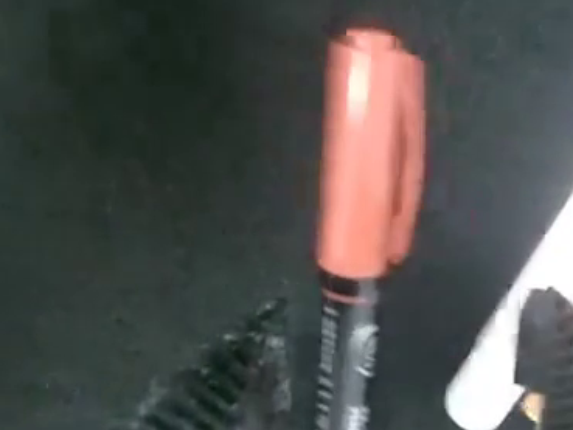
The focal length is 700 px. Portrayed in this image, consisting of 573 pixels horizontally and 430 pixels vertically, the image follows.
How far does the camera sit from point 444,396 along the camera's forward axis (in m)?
0.14

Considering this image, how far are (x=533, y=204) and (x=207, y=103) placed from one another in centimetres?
6.2

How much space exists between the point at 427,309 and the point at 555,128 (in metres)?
0.04

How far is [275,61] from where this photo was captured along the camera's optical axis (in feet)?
0.40

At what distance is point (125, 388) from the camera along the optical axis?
14.5 cm

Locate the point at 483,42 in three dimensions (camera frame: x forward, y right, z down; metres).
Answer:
(0.120, 0.034, -0.030)

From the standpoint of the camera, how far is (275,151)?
12.8 cm

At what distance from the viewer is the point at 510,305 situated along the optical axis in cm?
12.7

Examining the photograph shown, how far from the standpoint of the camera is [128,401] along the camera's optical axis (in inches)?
5.72

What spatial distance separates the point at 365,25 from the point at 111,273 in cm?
6.6

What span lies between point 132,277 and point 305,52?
5.3 centimetres

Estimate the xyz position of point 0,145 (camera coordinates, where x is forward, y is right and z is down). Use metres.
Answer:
(0.131, -0.050, -0.012)

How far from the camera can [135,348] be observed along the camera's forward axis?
142 mm

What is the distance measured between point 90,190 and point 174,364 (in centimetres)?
3.8

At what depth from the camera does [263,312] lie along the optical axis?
4.67 inches

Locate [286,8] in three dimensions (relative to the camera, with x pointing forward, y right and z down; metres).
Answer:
(0.121, 0.000, -0.035)

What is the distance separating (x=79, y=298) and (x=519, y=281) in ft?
0.27

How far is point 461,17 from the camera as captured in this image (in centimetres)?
11.9
